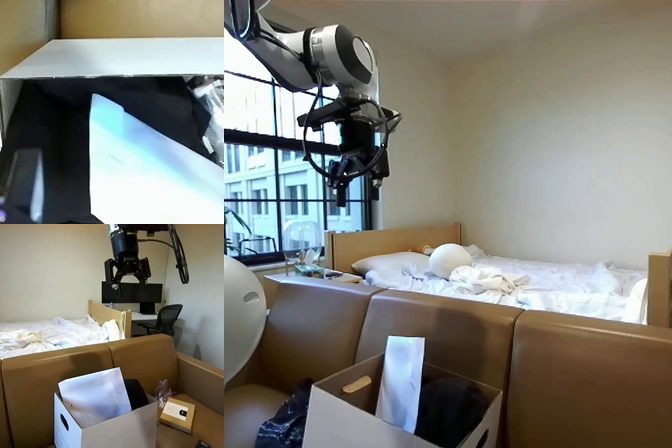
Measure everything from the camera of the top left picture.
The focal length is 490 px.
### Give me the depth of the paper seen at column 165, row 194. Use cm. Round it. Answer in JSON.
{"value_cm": 60}

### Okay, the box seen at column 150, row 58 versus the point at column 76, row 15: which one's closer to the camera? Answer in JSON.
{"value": "box seen at column 150, row 58"}

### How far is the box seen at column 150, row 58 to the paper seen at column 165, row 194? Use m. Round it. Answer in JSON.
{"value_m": 0.21}

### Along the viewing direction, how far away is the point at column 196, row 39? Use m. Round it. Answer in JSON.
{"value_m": 0.84}

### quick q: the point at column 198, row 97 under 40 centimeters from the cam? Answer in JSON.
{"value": false}

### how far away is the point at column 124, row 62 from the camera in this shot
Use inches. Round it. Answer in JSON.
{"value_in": 27}

